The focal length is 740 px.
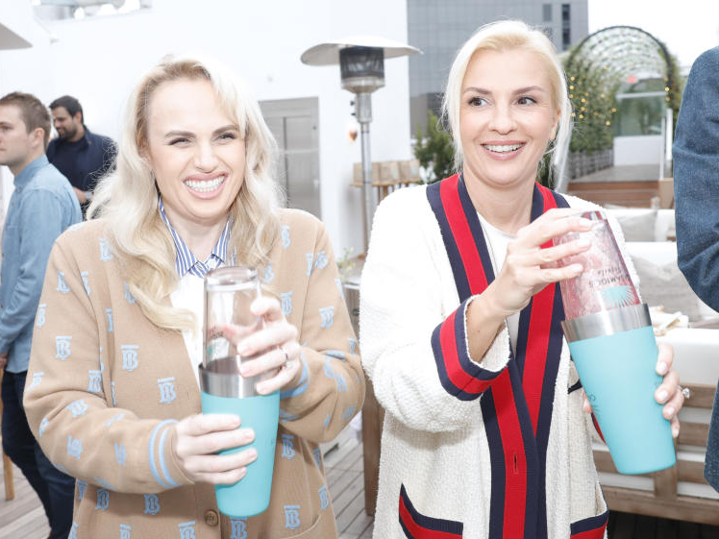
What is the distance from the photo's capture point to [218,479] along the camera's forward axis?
31.5 inches

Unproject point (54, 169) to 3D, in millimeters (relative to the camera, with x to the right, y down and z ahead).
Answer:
(-1252, -410, 3000)

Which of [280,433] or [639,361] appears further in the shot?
[280,433]

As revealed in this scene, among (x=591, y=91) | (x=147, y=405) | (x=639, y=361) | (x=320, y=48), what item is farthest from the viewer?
(x=591, y=91)

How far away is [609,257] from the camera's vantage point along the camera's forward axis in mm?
860

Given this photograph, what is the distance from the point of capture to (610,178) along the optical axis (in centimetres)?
1497

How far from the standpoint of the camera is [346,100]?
12.7 meters

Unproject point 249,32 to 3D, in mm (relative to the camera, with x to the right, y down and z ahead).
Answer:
(-1857, -4000, 12487)

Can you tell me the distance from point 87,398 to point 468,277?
1.94 ft

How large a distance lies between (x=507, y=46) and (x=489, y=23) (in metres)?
0.07

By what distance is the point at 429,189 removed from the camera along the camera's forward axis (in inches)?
48.8

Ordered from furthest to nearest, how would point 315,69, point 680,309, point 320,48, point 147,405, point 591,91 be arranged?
point 591,91 → point 315,69 → point 320,48 → point 680,309 → point 147,405

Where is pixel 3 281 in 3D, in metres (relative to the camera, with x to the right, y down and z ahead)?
(-1.38, 0.04, 2.81)

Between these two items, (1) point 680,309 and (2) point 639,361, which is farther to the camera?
(1) point 680,309

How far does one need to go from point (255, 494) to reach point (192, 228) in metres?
0.54

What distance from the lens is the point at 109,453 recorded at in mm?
951

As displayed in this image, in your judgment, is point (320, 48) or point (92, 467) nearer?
point (92, 467)

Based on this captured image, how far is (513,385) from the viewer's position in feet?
3.69

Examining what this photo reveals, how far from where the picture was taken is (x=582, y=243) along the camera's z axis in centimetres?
82

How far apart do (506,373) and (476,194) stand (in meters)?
0.30

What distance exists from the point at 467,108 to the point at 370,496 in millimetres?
2404

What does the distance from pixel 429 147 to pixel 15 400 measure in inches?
450

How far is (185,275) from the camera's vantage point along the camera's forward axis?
1.18 meters
